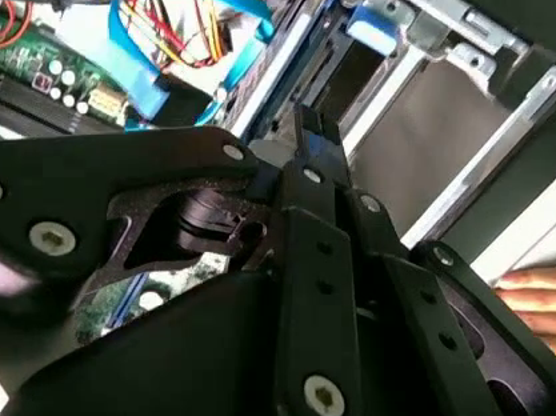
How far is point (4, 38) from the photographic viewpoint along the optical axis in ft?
0.982

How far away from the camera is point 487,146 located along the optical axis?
189 mm

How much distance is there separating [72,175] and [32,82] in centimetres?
28.1

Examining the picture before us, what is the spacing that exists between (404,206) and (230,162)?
0.175 meters

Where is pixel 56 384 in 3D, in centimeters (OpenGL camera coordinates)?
(-2.4, -2.0, -5.9)

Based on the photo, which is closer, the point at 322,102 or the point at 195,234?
the point at 195,234

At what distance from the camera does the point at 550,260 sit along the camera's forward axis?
435 millimetres

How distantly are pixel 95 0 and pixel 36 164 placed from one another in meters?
0.225

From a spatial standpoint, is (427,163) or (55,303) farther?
(427,163)

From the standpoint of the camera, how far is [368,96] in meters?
0.195

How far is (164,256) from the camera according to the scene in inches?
4.26

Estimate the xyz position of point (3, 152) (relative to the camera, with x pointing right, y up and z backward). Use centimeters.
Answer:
(-4.2, 0.8, -7.9)

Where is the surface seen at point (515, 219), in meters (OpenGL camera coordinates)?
(0.089, -0.004, -0.198)

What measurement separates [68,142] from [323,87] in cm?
12.0

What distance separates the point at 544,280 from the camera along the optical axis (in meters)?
0.419

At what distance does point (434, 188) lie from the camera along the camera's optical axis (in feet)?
0.824

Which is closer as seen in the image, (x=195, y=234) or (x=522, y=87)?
(x=195, y=234)

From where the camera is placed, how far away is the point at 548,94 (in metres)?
0.177

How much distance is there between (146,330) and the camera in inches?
2.81

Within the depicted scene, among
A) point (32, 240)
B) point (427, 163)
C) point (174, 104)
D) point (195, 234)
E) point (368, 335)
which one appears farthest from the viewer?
point (427, 163)

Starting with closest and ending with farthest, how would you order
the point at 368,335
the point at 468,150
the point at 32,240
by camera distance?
1. the point at 32,240
2. the point at 368,335
3. the point at 468,150

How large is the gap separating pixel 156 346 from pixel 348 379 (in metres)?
0.025

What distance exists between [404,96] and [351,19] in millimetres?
173
